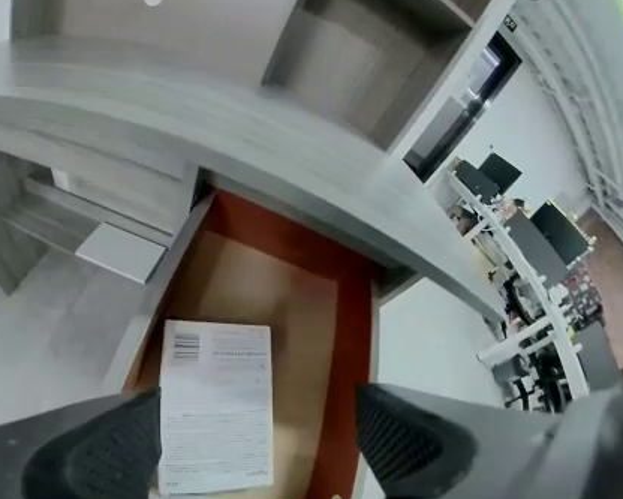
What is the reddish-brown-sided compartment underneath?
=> The grey wooden desktop or shelf board.
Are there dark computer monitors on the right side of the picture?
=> Yes, there are.
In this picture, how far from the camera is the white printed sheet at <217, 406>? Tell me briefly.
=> About 131 millimeters.
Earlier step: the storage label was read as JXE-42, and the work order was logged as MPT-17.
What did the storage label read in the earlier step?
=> The storage label read JXE-42.
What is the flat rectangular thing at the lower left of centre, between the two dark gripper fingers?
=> It is a white, rectangular item with printed text and a barcode-like block on it.
